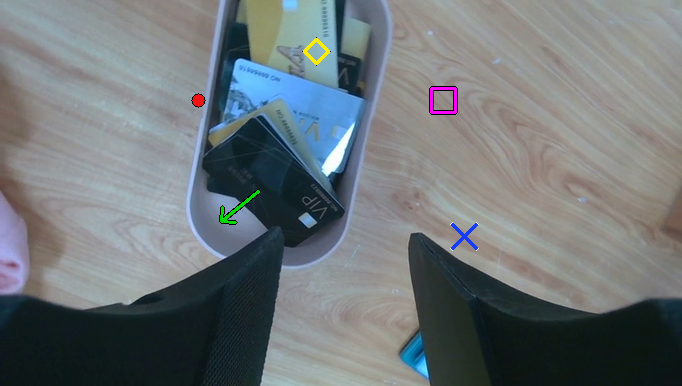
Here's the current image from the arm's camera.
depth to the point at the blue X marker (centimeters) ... 30.9
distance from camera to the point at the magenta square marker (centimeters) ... 28.1
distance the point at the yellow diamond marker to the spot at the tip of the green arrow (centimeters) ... 13.2
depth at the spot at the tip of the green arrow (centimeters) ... 24.4
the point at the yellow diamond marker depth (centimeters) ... 22.2
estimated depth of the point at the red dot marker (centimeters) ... 23.3
